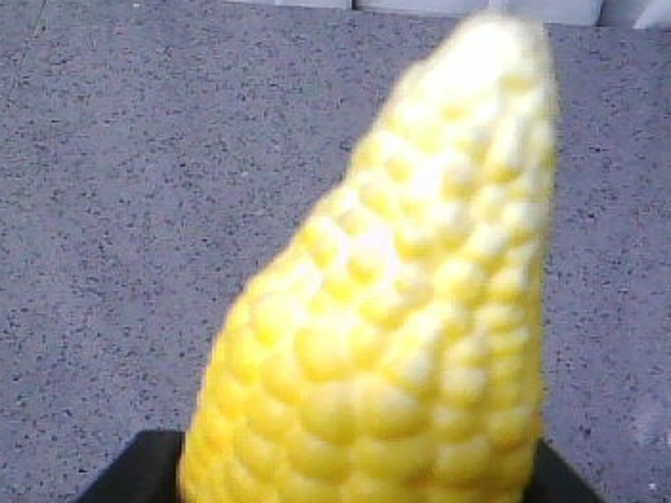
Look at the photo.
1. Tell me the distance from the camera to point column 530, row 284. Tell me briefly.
About 0.097m.
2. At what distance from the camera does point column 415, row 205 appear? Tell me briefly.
Looks like 0.094m.
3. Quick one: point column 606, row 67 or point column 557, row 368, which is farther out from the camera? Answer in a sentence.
My answer is point column 606, row 67.
